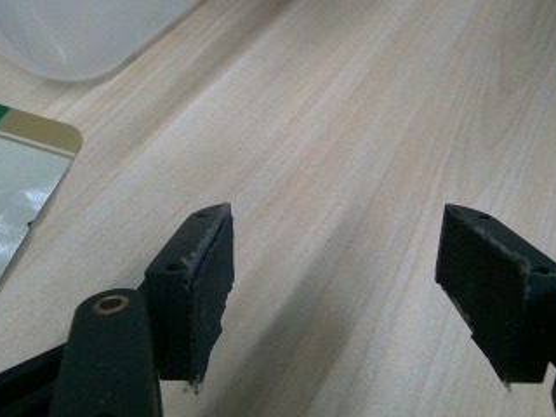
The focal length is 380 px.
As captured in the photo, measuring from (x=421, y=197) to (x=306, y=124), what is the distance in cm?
5.8

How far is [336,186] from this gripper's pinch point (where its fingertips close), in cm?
4.3

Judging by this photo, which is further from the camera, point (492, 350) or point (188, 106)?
point (188, 106)

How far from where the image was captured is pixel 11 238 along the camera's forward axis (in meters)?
0.123

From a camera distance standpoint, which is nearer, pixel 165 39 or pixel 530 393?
pixel 530 393

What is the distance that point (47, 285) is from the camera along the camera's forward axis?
12.0 cm

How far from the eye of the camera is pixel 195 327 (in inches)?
2.74

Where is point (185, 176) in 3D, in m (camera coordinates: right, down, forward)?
(-0.034, -0.012, 0.143)

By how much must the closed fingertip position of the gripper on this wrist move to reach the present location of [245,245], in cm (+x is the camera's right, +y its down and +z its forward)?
(-2.9, 0.6, 2.3)

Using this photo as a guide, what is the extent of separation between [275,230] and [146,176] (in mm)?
51

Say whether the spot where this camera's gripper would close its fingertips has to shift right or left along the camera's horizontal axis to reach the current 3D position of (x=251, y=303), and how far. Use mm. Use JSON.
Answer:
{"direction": "left", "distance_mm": 26}

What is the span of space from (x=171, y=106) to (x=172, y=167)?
28 millimetres

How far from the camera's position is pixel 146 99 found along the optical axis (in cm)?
15.4

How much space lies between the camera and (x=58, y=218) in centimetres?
12.9

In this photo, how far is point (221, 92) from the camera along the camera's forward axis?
0.530 feet

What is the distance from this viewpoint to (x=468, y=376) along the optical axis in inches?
5.02

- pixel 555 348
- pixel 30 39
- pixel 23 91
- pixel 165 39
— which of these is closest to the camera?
pixel 555 348

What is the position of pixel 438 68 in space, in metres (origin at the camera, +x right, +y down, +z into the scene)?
(0.085, -0.074, 0.192)

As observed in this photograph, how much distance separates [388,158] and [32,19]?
13.4 centimetres

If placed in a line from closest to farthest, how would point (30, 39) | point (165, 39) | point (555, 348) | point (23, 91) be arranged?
point (555, 348) → point (30, 39) → point (23, 91) → point (165, 39)

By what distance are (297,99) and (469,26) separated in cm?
12.7

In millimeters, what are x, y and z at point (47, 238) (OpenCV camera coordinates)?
(-74, 10, 126)

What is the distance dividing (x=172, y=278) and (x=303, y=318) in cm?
7.1

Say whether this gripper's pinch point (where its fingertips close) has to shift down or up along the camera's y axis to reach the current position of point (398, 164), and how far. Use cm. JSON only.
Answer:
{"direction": "up", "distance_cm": 2.7}

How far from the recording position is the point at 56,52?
13.0 cm

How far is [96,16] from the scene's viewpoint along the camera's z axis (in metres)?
0.128
